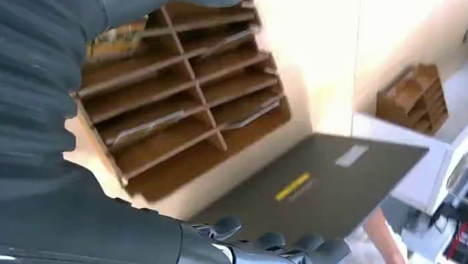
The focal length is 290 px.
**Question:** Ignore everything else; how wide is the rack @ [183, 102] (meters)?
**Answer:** Just about 0.153 meters.

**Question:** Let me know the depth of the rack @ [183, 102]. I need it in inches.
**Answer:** Around 12.5 inches.

